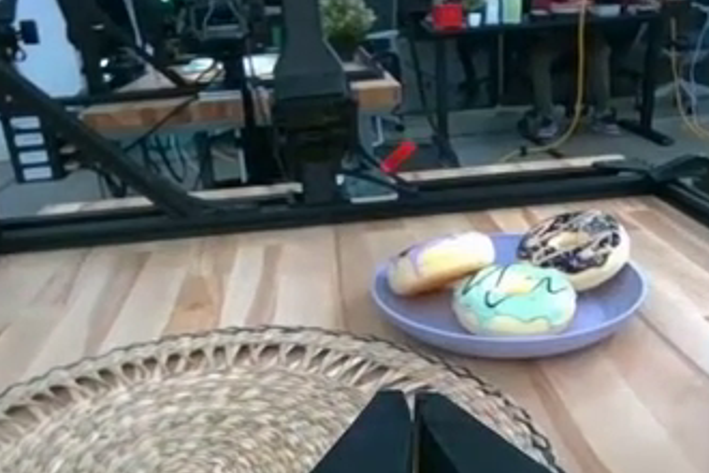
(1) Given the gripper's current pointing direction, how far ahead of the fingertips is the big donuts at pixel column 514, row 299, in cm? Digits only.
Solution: 34.4
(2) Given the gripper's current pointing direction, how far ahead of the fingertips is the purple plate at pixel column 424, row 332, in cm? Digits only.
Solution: 33.5
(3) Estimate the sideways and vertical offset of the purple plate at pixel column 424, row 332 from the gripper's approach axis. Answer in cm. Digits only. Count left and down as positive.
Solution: (-3.2, 11.7)
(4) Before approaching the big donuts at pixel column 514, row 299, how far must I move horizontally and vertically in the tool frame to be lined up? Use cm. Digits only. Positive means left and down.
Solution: (-9.3, 9.8)
